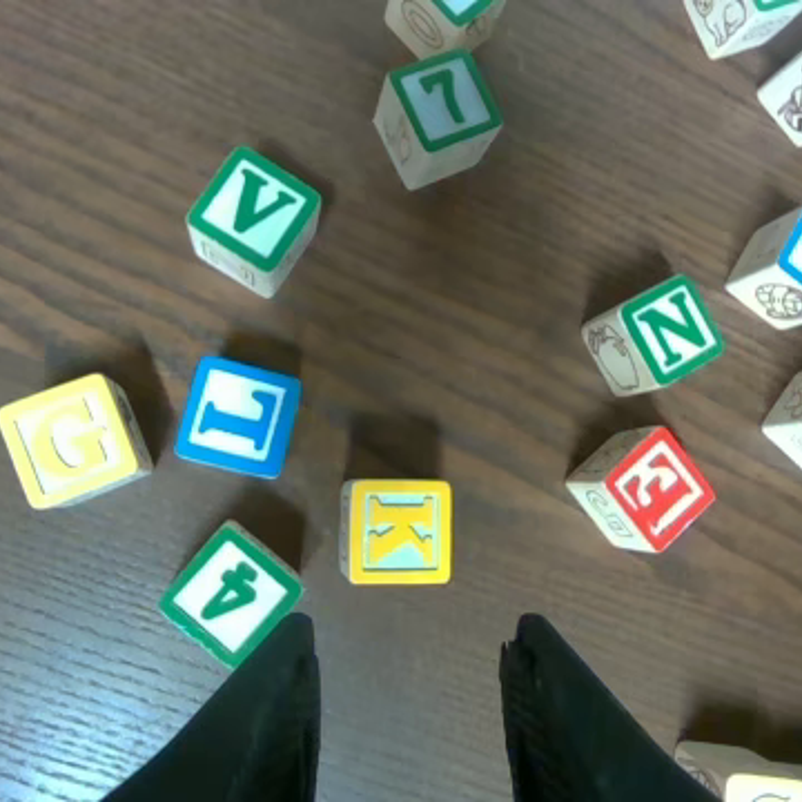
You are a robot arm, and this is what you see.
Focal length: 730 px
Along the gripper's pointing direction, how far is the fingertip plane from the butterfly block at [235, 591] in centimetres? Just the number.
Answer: 8.7
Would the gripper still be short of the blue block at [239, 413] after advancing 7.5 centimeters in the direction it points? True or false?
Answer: true
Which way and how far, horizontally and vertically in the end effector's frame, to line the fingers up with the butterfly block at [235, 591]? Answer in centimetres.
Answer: 4.7 left and 6.5 down
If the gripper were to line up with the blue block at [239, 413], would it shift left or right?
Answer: left
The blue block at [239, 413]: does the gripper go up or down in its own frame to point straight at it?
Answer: down
